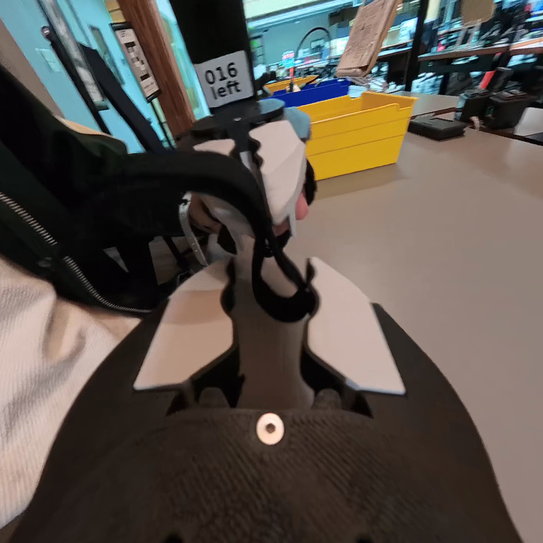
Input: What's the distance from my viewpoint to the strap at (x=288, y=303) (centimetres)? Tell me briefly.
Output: It's about 12.8 cm away.
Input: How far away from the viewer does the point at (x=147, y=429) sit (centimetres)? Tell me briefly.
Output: Around 5.0 cm.
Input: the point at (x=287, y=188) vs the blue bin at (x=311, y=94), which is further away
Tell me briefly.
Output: The blue bin at (x=311, y=94) sits farther back.
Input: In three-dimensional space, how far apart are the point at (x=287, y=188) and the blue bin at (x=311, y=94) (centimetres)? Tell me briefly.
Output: 81.8 cm or so.
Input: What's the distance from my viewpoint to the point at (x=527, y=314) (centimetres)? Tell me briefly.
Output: The point at (x=527, y=314) sits about 18.3 cm away.
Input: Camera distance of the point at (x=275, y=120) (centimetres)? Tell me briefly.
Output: Estimated at 15.7 cm.
